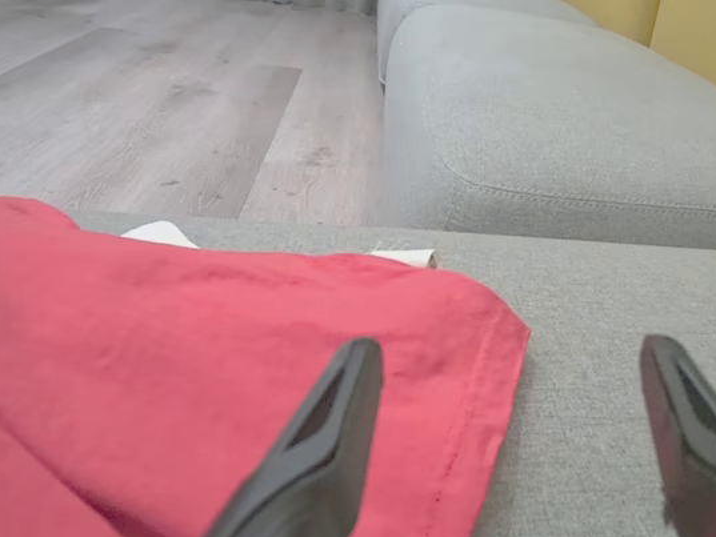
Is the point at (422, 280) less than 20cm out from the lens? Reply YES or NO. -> NO.
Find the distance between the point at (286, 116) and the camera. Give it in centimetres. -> 178.6
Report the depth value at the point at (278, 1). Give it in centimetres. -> 341.8
